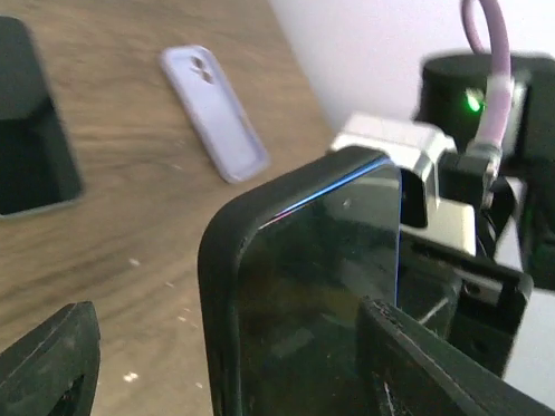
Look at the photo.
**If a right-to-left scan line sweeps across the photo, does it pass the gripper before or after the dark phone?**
before

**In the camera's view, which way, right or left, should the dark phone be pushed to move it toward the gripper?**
right

